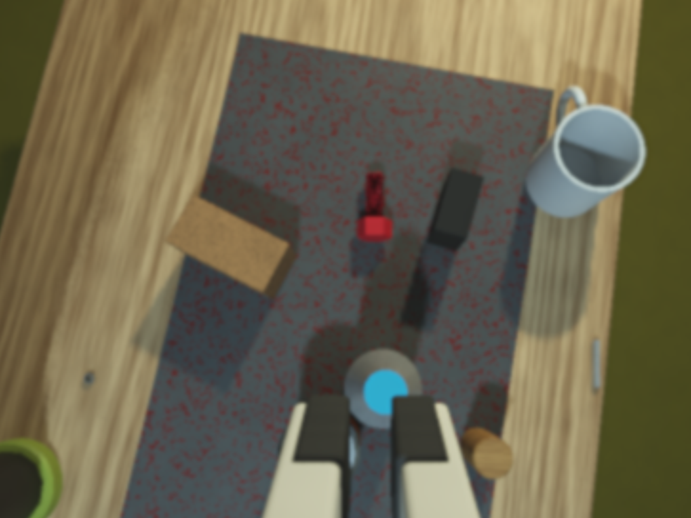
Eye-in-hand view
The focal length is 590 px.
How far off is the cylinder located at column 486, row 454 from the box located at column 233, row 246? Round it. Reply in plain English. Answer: About 29cm.
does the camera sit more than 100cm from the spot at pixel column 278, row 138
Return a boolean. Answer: false
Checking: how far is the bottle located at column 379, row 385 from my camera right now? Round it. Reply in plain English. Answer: 41cm or so.
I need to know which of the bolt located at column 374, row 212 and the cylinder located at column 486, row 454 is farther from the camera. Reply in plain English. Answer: That would be the bolt.
